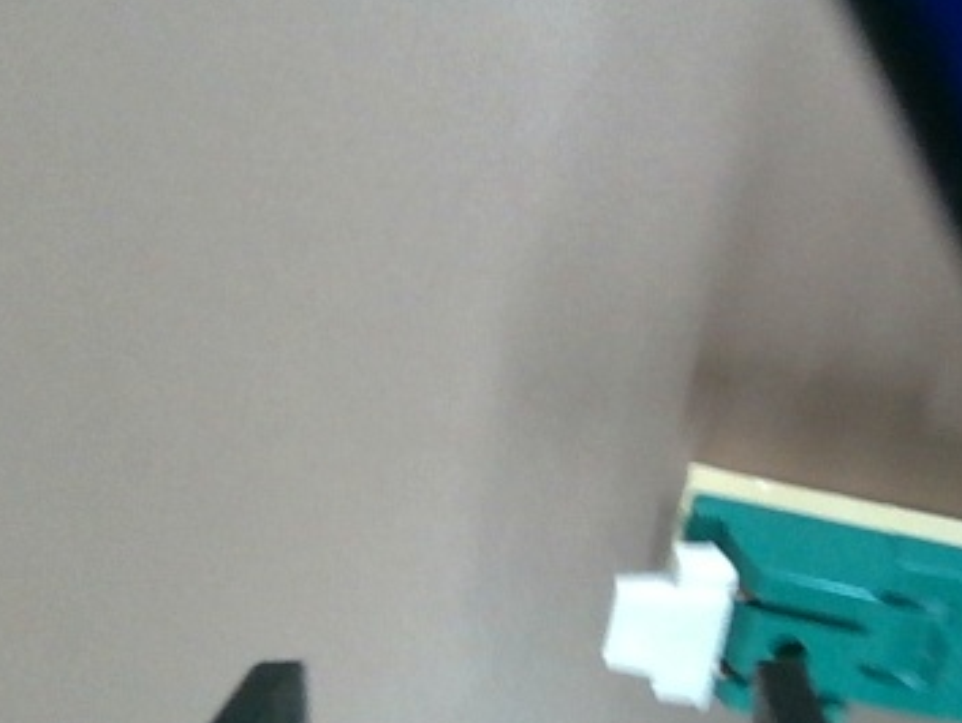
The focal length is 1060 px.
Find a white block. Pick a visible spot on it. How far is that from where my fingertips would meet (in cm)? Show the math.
Where the fingertips would meet: pixel (526, 716), depth ≈ 16.4 cm
White block: pixel (667, 637), depth ≈ 25.6 cm
Forward = object depth - fingertip depth = 25.6 - 16.4 = 9.2 cm
Right of the fingertips ≈ 2.8 cm
Down from the fingertips ≈ 1.4 cm
Straight-line distance = sqrt(forward^2 + right^2 + down^2) = sqrt(9.2^2 + 2.8^2 + 1.4^2) = 9.7 cm
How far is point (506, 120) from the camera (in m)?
0.265
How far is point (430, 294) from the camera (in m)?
0.282
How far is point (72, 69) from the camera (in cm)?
27.5
